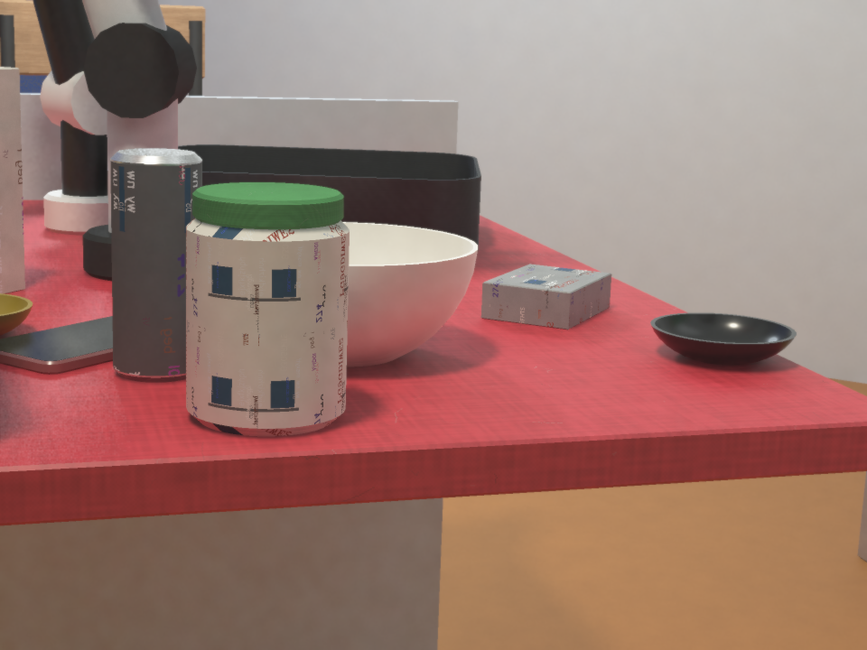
Prompt: Give the depth of the jar seen at (266,308) relative to the camera.
Response: ~29.0in

Prompt: Distance of the spot at pixel (219,236) from the lens?
Response: ~28.9in

Prompt: How far from the camera would you say the can seen at (151,260) is?
Response: ~32.9in

Prompt: delta depth the box seen at (545,296) vs the spot at pixel (159,312)?
Response: ~7.7in

Prompt: From where this photo was taken, how far away is the bowl seen at (722,332)?
Response: ~39.4in

Prompt: I want to know how far the spot at pixel (194,282) is from the camera.
Response: ~29.6in

Prompt: how far the box seen at (545,296) from the jar seen at (266,308)
Response: ~13.6in

Prompt: What's the camera's distance to the spot at pixel (732,99)?
Response: ~141.0in

